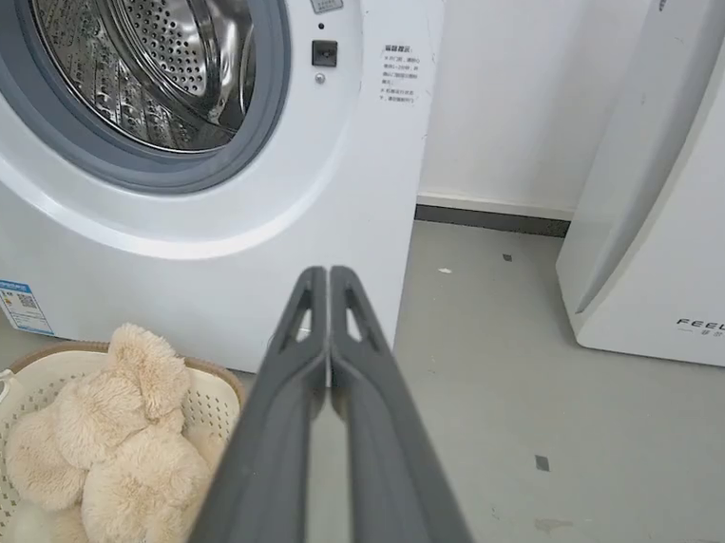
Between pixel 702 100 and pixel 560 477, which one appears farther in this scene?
pixel 560 477

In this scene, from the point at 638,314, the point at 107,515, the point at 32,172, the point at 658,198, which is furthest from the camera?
the point at 638,314

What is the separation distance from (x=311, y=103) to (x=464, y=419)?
1.598 feet

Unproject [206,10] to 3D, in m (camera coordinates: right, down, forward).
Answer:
(-0.253, -0.425, 0.718)

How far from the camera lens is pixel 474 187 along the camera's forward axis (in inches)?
39.10

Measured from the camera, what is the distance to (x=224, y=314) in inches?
23.80

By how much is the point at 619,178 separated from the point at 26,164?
0.783 meters

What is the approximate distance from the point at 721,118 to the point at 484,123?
431mm

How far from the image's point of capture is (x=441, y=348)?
2.576 ft

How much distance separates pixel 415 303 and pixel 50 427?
1.934ft

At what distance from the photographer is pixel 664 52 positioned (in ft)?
1.891

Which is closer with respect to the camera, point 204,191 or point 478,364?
point 204,191

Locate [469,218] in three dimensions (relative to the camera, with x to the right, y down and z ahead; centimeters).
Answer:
(23.1, -11.6, 103.5)

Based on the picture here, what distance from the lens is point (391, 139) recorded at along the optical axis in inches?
16.58

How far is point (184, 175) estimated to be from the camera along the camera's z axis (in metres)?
0.497

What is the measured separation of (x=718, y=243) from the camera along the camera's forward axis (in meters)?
0.616

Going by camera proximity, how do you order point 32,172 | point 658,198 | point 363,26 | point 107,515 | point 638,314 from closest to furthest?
point 363,26
point 107,515
point 32,172
point 658,198
point 638,314

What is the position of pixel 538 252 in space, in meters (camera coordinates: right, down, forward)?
(0.364, -0.042, 1.006)

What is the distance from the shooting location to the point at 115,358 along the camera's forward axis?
51.1 cm

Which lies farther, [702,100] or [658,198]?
[658,198]

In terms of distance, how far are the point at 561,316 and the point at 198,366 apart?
63.2cm

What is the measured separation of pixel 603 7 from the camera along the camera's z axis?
757 mm

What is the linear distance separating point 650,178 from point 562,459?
15.11 inches
